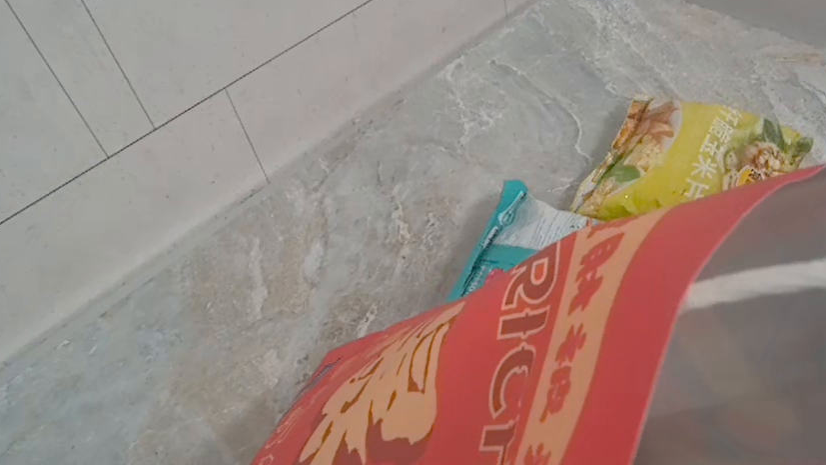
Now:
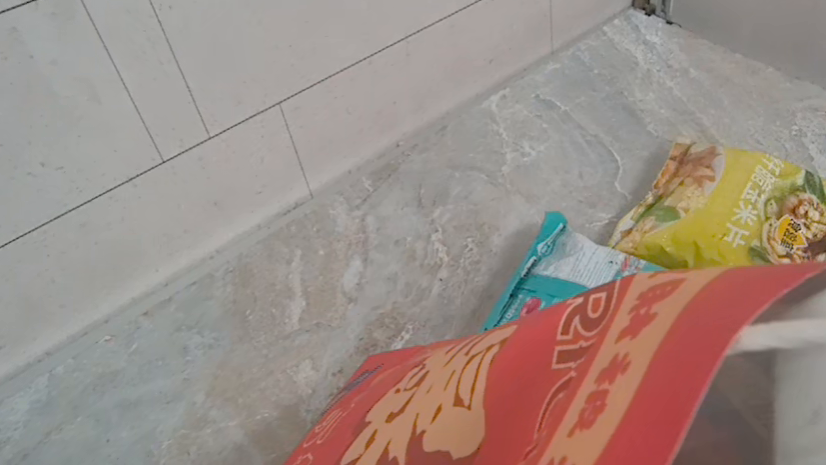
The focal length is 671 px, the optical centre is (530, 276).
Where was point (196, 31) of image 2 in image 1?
[129, 19]
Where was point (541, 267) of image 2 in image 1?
[503, 237]
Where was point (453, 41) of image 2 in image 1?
[403, 11]
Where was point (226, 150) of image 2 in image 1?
[173, 141]
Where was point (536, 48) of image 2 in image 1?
[490, 13]
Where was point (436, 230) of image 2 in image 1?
[397, 207]
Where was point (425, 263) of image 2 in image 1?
[387, 241]
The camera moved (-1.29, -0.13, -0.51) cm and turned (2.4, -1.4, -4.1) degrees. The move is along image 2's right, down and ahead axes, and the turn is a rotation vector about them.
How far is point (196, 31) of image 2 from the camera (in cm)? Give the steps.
Match in image 1: (129, 19)
Lens distortion: small, but non-square pixels can throw off triangulation
Depth by eye: about 47.0 cm
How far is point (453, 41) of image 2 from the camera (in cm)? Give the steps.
Match in image 1: (403, 11)
Lens distortion: small, but non-square pixels can throw off triangulation
Depth by eye: about 62.2 cm
